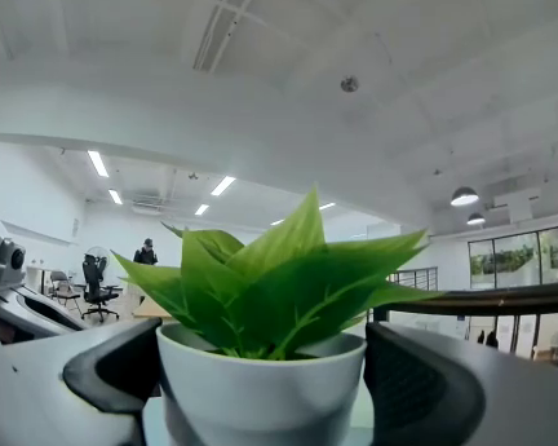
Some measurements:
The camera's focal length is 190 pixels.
Can you measure pixel (x=124, y=215) to pixel (x=354, y=151)?
[a] 13.9 m [b] 6.9 m [c] 9.8 m [d] 4.9 m
Answer: b
What's the range from the camera to pixel (x=310, y=176)?
[a] 4.4 m [b] 2.8 m
Answer: b
does the camera sit more than 1.2 m from pixel (x=195, y=105)
[a] No [b] Yes
Answer: b
If I'm looking through this camera, how far away is pixel (x=354, y=151)?
[a] 35.6 m [b] 16.3 m [c] 3.4 m [d] 7.4 m
Answer: c
